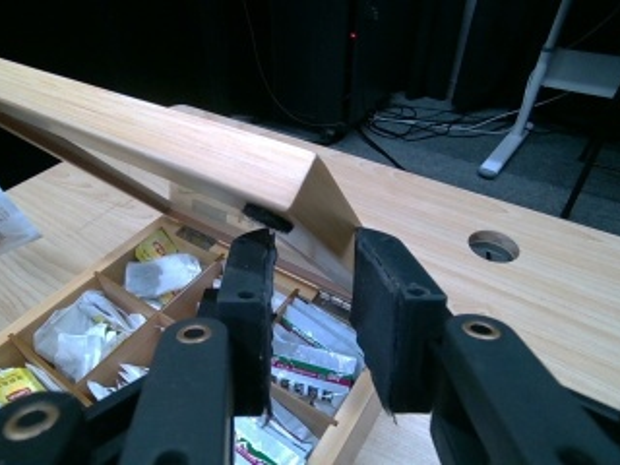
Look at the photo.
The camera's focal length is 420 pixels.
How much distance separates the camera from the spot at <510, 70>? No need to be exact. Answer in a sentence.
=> The estimated depth of the spot at <510, 70> from the camera is 87 in.
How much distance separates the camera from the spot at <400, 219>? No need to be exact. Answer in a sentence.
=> The estimated depth of the spot at <400, 219> from the camera is 19 in.
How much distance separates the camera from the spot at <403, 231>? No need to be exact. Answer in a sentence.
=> The estimated depth of the spot at <403, 231> from the camera is 18 in.
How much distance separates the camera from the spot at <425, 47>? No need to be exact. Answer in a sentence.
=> The estimated depth of the spot at <425, 47> from the camera is 89 in.
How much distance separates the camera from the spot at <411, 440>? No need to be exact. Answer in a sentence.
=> The estimated depth of the spot at <411, 440> from the camera is 12 in.
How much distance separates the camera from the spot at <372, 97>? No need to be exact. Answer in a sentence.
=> The estimated depth of the spot at <372, 97> from the camera is 83 in.
